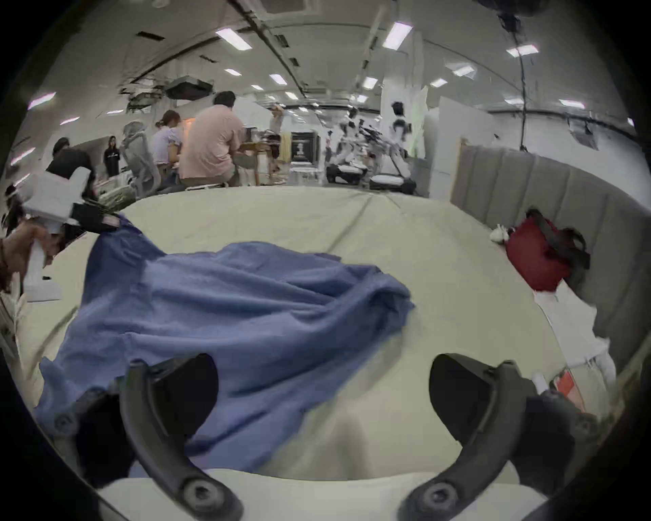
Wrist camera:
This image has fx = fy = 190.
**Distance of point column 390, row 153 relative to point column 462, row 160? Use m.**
I'd say 2.088 meters.

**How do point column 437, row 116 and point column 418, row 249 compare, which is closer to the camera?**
Point column 418, row 249 is nearer the lens.

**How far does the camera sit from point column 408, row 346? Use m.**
I'd estimate 0.197 meters.

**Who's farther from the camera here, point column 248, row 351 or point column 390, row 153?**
Point column 390, row 153 is further away.

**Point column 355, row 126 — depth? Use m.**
Somewhere near 2.898 meters.

